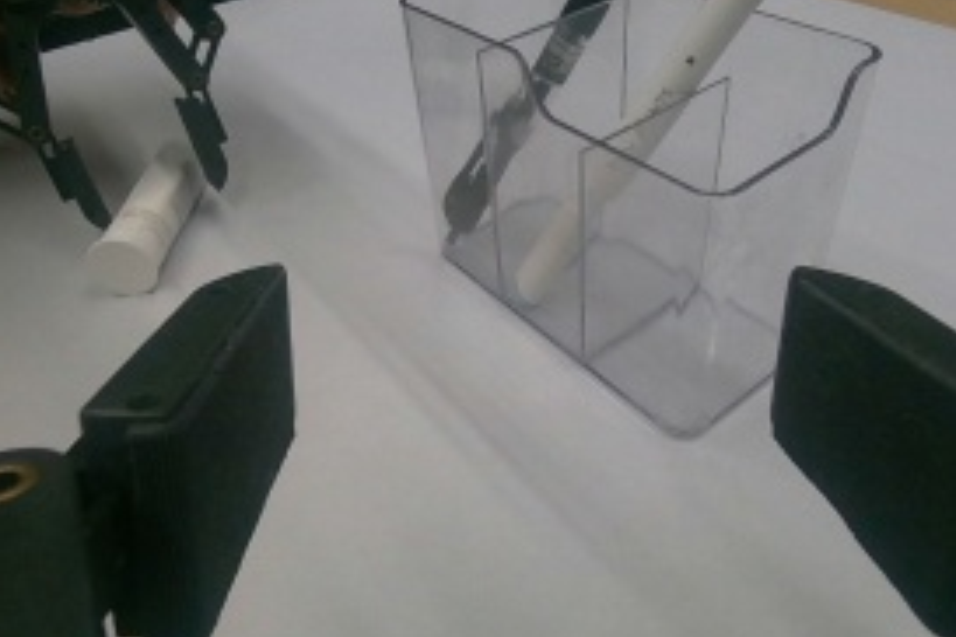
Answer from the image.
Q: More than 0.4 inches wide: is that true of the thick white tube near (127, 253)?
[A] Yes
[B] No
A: [A] Yes
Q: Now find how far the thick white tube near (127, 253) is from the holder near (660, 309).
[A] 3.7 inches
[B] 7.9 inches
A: [B] 7.9 inches
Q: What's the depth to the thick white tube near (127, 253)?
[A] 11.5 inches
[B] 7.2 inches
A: [A] 11.5 inches
